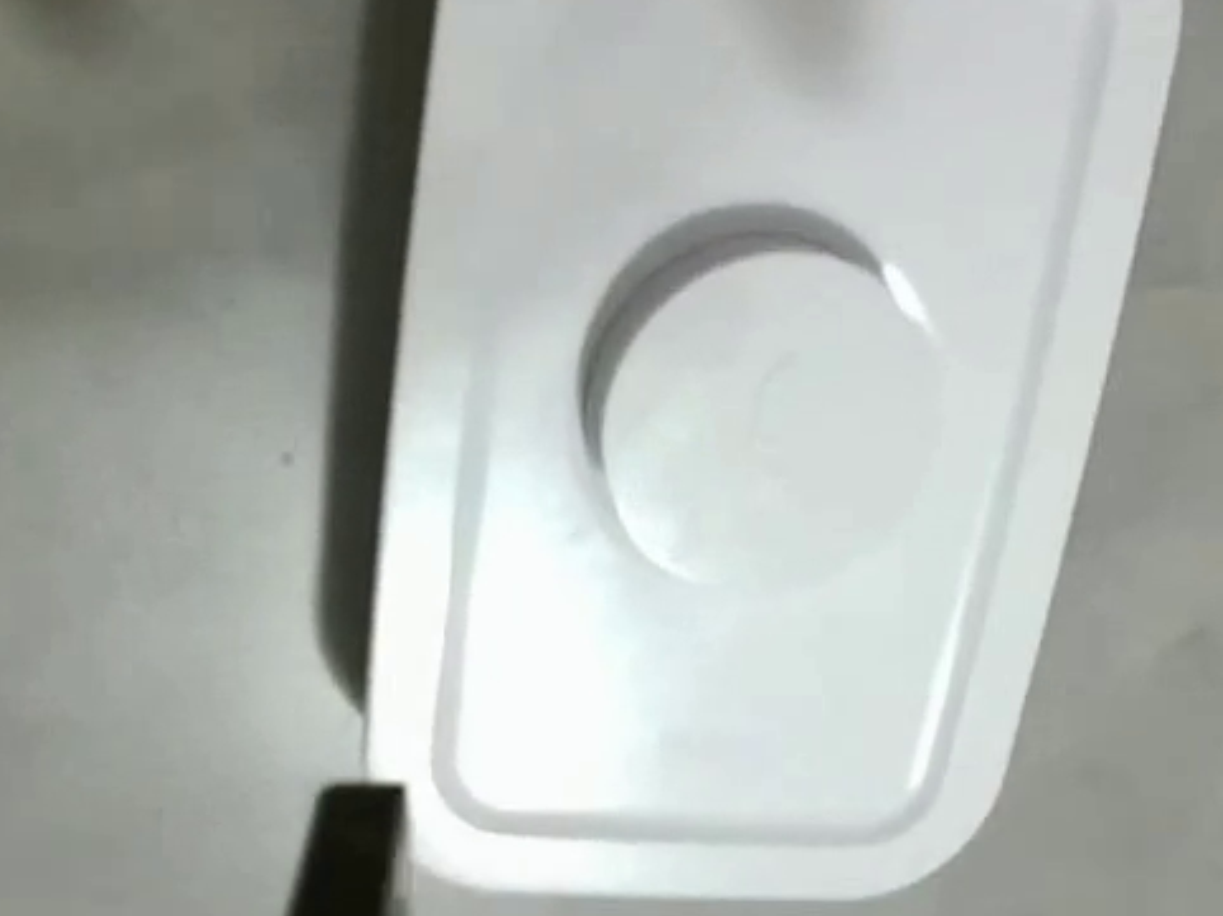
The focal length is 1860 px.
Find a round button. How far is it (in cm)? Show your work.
Pixel: (765, 384)
Opposite edges: (589, 412), (937, 412)
Apparent span = 937 - 589 = 348 px
True span ≈ 5.1 cm
Distance from the camera = focal length × true span / apparent span = 1860 × 5.1 / 348 = 27.3 cm
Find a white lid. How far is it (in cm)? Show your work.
Pixel: (810, 21)
Opposite edges: (404, 311), (1092, 413)
Apparent span = √((1092 - 404)² + (413 - 311)²) = 696 px
True span ≈ 10.6 cm
Distance from the camera = focal length × true span / apparent span = 1860 × 10.6 / 696 = 28.3 cm
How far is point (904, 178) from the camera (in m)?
0.269
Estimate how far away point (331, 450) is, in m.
0.297
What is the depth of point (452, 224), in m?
0.261
